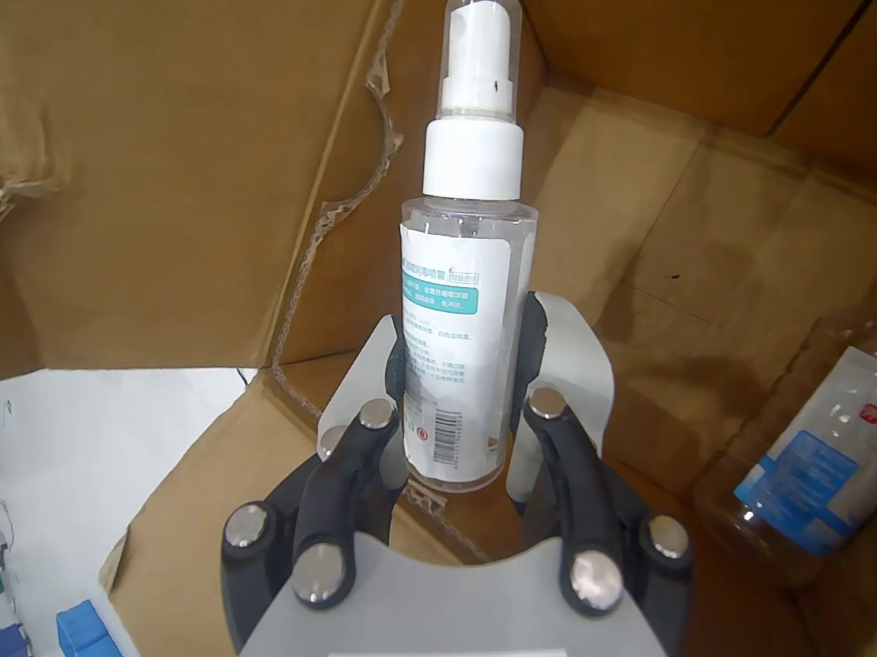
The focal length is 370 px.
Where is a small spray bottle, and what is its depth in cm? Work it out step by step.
Position in the image: (467, 236)
Opposite edges: (400, 231), (533, 246)
Apparent size = √((533 − 400)² + (246 − 231)²) = 134 px
Actual size ≈ 3.5 cm
Depth = focal length × actual size ÷ apparent size = 370 × 3.5 ÷ 134 = 9.7 cm
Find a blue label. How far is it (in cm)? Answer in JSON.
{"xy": [790, 491], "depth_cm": 16.0}
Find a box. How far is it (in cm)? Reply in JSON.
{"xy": [233, 175], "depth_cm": 12.9}
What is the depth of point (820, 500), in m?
0.152
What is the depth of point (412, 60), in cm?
15.5
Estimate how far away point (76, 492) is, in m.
2.067
